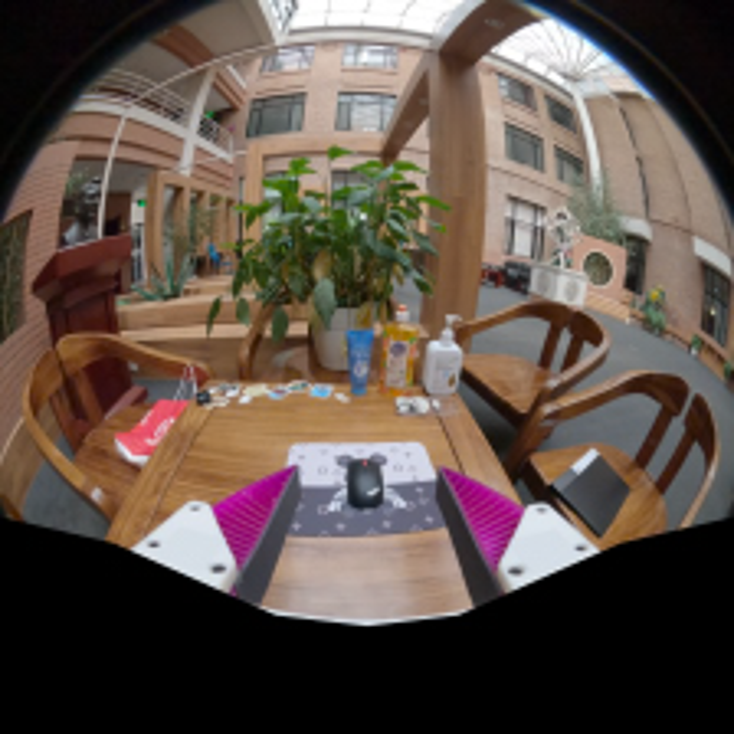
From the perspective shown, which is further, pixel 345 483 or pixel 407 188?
pixel 407 188

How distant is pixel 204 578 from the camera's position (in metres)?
0.054

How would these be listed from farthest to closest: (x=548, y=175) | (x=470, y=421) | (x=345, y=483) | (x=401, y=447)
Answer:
(x=548, y=175) → (x=470, y=421) → (x=401, y=447) → (x=345, y=483)

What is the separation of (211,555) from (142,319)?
9.260ft

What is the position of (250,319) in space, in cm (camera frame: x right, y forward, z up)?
(-51.5, 118.3, 20.6)

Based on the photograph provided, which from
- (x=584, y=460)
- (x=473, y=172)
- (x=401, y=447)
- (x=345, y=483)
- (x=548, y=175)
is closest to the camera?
(x=345, y=483)

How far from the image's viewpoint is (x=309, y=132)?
187.83 inches

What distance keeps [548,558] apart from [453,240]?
69.26 inches

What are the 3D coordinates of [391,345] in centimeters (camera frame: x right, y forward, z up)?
(5.4, 64.5, 4.6)

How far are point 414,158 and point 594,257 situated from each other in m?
5.293

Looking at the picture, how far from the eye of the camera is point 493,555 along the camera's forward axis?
7.3 cm

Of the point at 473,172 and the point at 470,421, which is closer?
the point at 470,421

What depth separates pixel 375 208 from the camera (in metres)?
0.934

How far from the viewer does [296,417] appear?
0.599m

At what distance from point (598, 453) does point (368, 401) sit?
0.785m

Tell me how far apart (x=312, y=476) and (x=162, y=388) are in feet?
6.090

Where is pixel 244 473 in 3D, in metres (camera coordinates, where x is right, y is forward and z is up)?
(-0.212, 0.436, -0.184)

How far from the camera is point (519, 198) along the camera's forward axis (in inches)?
225.89

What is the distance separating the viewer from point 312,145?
351.4cm

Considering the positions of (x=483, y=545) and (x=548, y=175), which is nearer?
(x=483, y=545)

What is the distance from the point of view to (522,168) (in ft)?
17.419

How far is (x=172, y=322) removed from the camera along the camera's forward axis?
2.023 metres

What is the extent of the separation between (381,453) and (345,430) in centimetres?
9.9
